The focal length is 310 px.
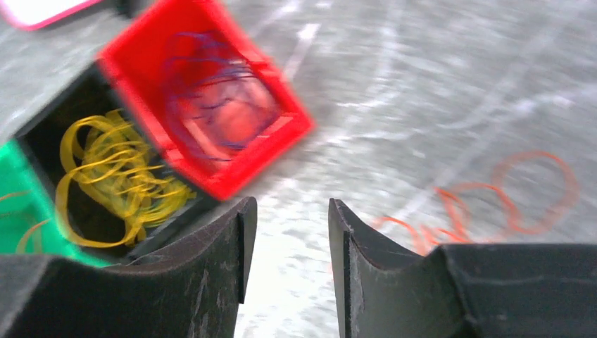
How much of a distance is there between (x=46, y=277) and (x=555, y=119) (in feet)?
1.237

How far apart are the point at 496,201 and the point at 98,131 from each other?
43.2 cm

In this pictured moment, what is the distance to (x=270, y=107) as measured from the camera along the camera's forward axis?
33.5 cm

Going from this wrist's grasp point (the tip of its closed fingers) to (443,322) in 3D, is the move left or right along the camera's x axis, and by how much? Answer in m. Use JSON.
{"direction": "right", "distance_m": 0.022}

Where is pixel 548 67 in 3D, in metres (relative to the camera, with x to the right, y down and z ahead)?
(0.239, -0.097, 0.295)

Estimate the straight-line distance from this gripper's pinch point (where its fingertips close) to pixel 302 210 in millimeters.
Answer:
176

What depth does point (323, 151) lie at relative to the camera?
1.068 ft

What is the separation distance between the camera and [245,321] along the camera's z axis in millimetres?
323

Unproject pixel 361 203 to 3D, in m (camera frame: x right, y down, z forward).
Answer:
(0.059, 0.037, 0.314)

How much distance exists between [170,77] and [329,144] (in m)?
0.198

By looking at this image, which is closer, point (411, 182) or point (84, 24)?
point (411, 182)

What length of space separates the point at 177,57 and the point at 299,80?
13.8 centimetres

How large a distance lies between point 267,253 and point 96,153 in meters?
0.226

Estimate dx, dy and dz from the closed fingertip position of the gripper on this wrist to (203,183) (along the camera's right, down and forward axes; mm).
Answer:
(-88, -4, 133)

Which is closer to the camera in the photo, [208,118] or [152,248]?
[152,248]

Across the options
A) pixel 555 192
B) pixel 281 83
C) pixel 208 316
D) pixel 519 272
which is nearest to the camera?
pixel 519 272

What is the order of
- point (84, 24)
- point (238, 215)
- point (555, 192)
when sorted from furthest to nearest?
1. point (84, 24)
2. point (555, 192)
3. point (238, 215)

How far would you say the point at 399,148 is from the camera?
312 millimetres

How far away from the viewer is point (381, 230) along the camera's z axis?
0.308 meters

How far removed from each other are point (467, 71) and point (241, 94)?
0.239 m

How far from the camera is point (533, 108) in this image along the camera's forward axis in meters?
0.294

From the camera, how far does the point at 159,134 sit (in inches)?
10.64

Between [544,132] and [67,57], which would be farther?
[67,57]

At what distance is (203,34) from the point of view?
0.330 m

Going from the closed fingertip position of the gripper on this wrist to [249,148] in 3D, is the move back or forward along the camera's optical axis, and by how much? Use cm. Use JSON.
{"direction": "forward", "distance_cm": 14.1}

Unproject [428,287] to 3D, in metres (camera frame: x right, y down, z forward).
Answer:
(0.016, 0.016, 0.039)

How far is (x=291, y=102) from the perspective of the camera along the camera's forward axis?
0.275 meters
